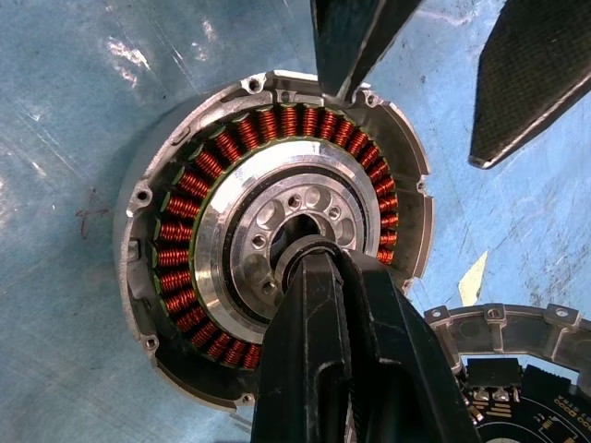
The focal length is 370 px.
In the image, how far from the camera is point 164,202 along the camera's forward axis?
8.5 cm

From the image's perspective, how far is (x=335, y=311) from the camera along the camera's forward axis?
0.229 feet

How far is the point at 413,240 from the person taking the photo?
124 mm

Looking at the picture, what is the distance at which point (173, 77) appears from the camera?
0.333 feet

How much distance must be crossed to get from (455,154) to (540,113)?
0.095 meters

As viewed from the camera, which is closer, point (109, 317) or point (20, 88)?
point (20, 88)

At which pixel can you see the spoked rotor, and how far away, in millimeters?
(250, 221), 96 millimeters

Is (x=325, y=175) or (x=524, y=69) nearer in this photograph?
(x=524, y=69)

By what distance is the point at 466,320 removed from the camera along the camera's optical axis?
113mm

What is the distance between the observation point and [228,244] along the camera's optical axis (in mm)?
95

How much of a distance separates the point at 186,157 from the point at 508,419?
0.107 m

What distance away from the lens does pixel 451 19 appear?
150 millimetres

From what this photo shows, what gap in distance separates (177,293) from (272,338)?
36mm

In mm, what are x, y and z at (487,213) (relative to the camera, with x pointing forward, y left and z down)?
(200, -107, -5)

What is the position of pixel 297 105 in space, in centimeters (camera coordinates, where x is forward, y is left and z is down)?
(9.6, -0.2, -3.1)

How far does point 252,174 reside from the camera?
0.308 ft

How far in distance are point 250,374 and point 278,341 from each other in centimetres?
4.8

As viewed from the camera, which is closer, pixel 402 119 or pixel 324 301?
pixel 324 301
